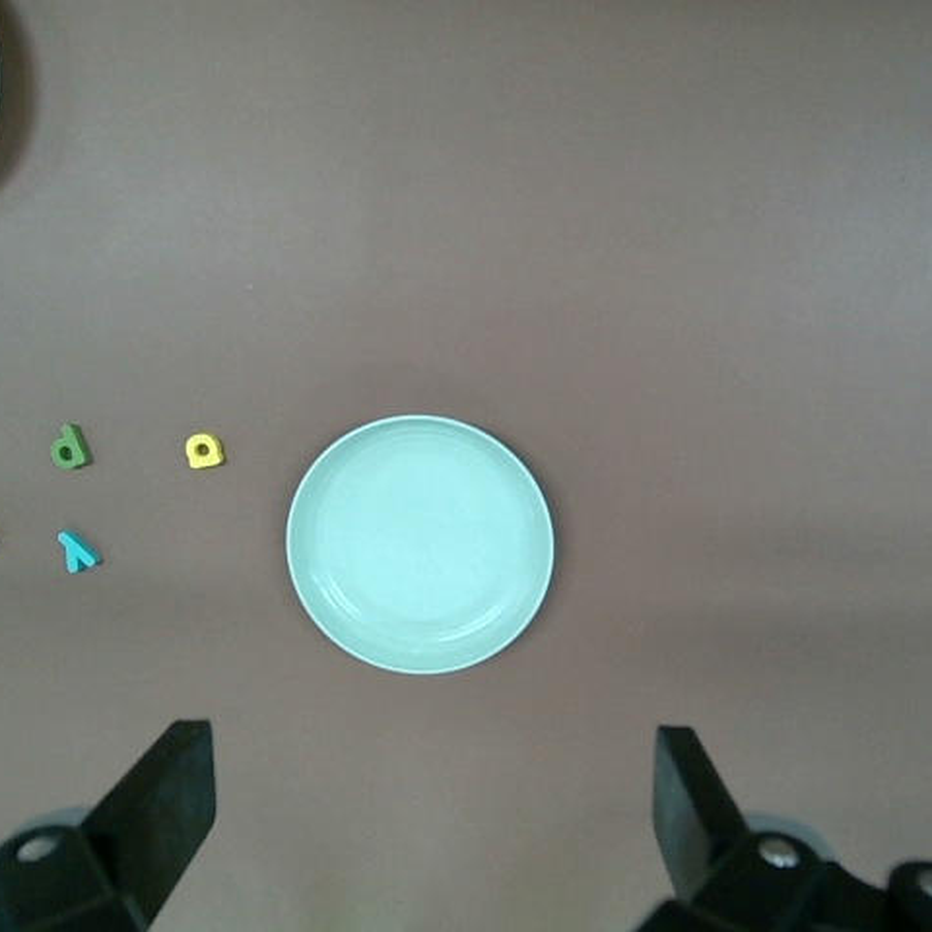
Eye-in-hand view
Depth-wise, along the approach, the blue plate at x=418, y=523 lies in front of the fingers by 40.9 centimeters.
The blue plate is positioned to the gripper's left.
